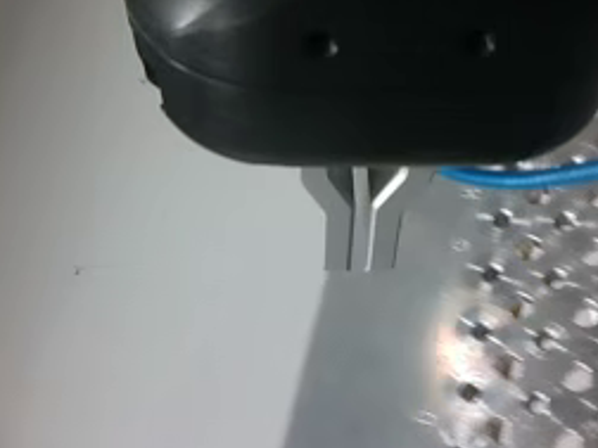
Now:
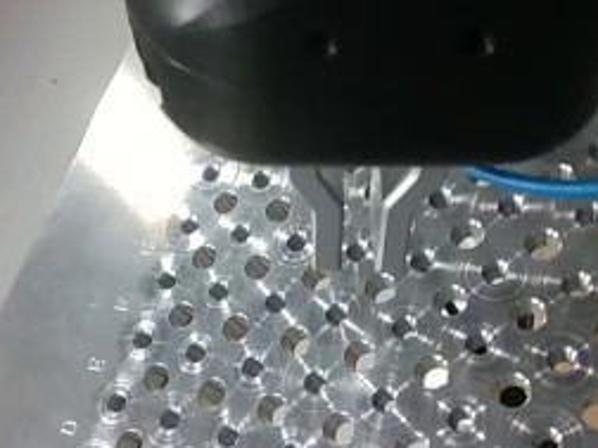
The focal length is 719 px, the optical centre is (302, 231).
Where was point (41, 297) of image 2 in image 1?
[358, 300]
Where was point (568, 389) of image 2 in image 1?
out of view
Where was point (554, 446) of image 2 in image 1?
out of view
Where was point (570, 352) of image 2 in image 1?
out of view
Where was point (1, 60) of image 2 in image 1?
[87, 67]
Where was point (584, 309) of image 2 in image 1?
out of view
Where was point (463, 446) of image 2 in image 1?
out of view
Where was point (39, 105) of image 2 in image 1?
[131, 106]
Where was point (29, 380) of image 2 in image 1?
[370, 378]
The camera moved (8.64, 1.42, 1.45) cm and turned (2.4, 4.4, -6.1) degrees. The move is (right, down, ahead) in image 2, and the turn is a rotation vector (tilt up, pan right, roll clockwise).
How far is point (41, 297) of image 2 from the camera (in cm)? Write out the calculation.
Match in image 1: (358, 300)
Lens distortion: small
Corrected for the turn = (358, 300) rotated by (-2.4, -4.4, 6.1) degrees = (294, 333)
Shift in x = 294 - 41 = 253 px
Pixels from centre = 294 - 302 = -8 px
Depth = (focal length · move right - pixels from centre · move ahead) / shift = (719 · 8.64 - (-8) · 1.45) / 253 = (6212.16 - (-11.6)) / 253 = 6223.76 / 253 = 24.6 cm
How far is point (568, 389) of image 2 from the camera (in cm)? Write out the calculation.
Match in image 1: out of view, so can't triangulate
Depth by eye ≈ 17.3 cm
